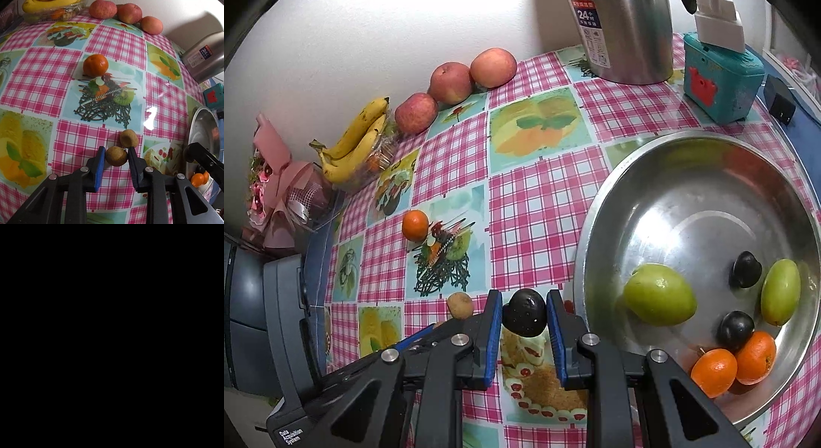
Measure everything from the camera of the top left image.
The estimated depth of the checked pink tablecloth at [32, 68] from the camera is 13.2 cm.
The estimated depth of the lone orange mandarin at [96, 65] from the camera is 13.4 cm.
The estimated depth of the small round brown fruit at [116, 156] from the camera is 11.0 cm.
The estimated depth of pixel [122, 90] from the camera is 16.6 cm.
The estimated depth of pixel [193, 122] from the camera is 15.8 cm.
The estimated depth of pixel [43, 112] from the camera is 12.4 cm.
